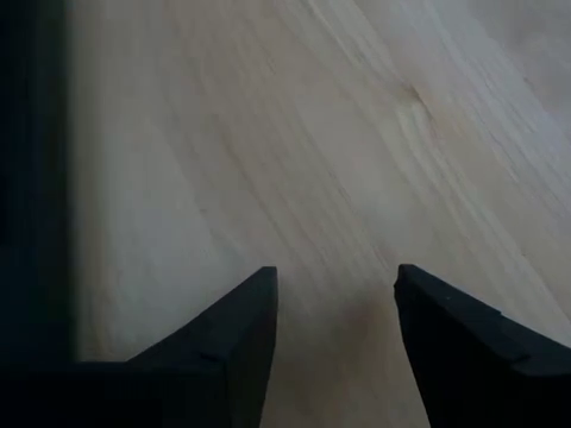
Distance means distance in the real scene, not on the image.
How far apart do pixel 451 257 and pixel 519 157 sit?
0.05 meters

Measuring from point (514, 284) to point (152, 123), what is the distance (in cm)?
13.0

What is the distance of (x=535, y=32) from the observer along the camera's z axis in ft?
0.52

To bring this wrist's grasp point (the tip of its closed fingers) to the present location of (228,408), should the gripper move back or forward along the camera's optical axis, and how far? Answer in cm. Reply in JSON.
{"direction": "back", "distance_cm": 4.9}

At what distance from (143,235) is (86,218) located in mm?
18

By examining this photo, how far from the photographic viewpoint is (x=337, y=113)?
0.14 metres

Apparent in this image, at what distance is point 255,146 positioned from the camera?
0.425 feet

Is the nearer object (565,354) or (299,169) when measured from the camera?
(565,354)

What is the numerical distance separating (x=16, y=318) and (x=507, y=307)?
143 mm

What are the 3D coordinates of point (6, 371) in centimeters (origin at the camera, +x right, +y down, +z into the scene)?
(-2.5, 1.4, 3.5)

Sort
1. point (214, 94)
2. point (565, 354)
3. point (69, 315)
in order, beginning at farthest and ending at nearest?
point (214, 94) → point (69, 315) → point (565, 354)

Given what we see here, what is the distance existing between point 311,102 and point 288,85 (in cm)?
1.1

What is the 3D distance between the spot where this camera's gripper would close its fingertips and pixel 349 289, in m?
0.01

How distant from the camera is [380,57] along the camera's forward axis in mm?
146

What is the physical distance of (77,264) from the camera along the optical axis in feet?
0.37

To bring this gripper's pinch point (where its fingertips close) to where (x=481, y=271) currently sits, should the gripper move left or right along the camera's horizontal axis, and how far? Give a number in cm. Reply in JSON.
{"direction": "right", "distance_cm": 5.0}

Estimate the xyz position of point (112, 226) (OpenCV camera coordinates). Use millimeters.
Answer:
(-52, 4, 117)

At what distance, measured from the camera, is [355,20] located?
0.494 ft

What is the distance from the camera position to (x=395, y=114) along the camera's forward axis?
13.9cm

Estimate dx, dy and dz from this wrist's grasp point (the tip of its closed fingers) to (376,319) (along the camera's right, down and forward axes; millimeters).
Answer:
(13, 13, 7)

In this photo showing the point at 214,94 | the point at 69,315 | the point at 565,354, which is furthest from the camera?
the point at 214,94

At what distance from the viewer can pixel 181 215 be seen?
0.394 feet

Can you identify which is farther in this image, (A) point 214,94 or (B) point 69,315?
(A) point 214,94

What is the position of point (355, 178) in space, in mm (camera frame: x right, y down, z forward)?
(24, -12, 129)

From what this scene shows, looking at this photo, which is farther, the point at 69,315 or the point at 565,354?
the point at 69,315

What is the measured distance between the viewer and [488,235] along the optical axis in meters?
0.13

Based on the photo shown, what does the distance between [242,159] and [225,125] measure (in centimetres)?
1.4
